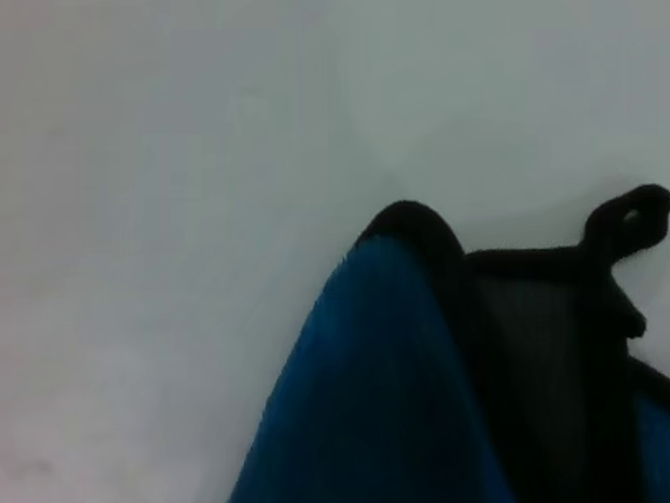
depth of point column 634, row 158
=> 26.3 cm.
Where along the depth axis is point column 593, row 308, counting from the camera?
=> 23.8 cm.
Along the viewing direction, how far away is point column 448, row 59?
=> 25.9 cm.
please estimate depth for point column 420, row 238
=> 23.5 cm.
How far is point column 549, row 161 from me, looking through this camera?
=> 25.6 cm.
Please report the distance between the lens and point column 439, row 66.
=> 25.8 cm.
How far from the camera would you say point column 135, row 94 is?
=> 23.6 cm.
